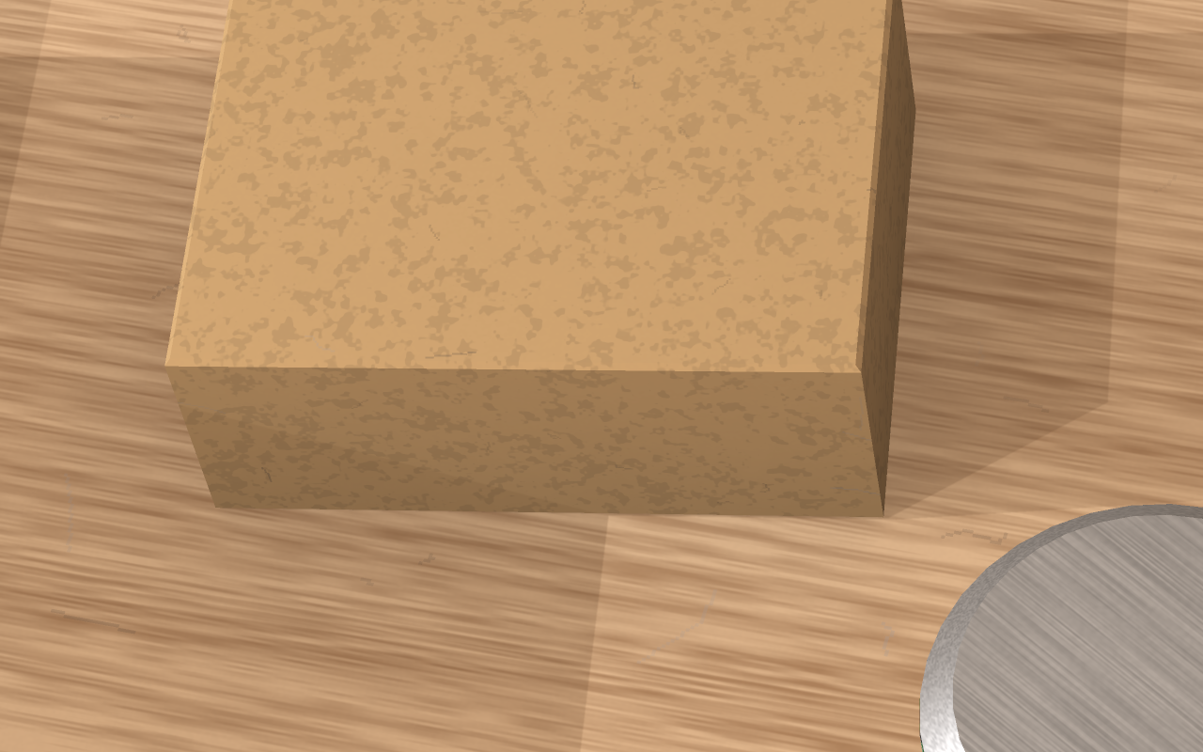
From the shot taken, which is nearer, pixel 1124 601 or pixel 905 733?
pixel 1124 601

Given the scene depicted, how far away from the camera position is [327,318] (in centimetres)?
71.1

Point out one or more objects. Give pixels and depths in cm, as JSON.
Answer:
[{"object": "box", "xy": [549, 257], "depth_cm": 71.2}]

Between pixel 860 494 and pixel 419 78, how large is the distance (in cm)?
9.0

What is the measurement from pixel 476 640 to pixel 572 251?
0.059 m

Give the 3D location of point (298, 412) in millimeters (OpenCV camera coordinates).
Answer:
(-44, 5, 718)

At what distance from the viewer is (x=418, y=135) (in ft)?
2.386

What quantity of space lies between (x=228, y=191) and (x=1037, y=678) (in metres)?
0.210

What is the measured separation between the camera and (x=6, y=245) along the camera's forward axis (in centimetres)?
77.6

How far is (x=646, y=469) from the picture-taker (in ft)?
2.366

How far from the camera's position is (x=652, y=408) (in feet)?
2.321

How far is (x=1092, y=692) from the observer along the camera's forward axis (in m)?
0.551

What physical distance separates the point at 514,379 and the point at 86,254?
3.85 inches

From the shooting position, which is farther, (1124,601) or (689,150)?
(689,150)

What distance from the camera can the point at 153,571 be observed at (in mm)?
738

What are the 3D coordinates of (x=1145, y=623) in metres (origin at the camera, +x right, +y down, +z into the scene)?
(0.061, 0.028, 0.555)

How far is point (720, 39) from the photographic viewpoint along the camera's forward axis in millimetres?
730
